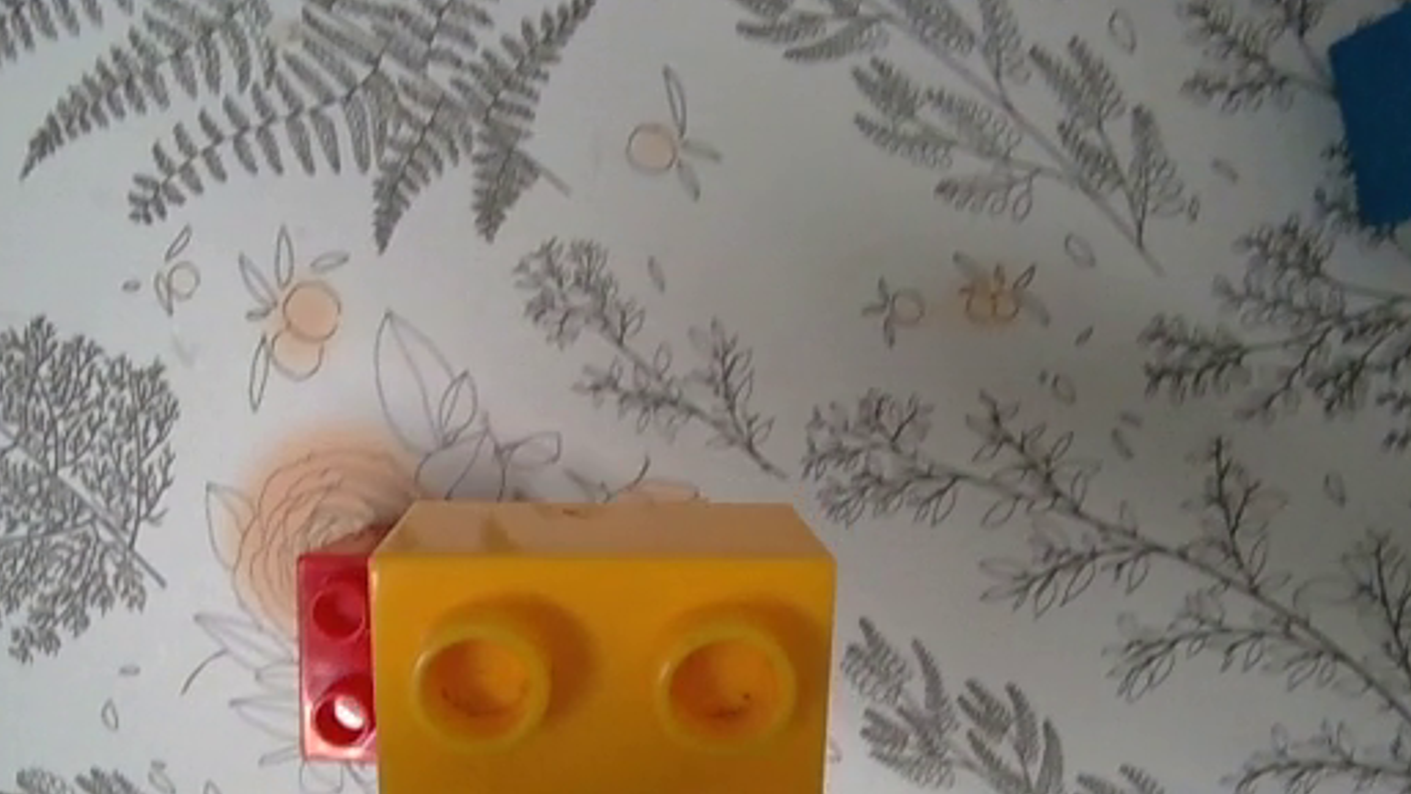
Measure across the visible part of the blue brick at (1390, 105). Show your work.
Real size ≈ 3.3 cm
Endpoints: (1390, 15), (1390, 226)
Size in pixels = 226 - 15 = 211 px
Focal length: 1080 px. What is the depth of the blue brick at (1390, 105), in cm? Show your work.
Depth = focal length * real size / size in pixels = 1080 * 3.3 / 211 = 16.9 cm
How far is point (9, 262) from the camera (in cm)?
19.6
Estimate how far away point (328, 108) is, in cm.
18.9
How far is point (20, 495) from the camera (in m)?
0.200
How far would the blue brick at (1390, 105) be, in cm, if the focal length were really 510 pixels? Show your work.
Depth = focal length * real size / size in pixels = 510 * 3.3 / 211 = 8.0 cm
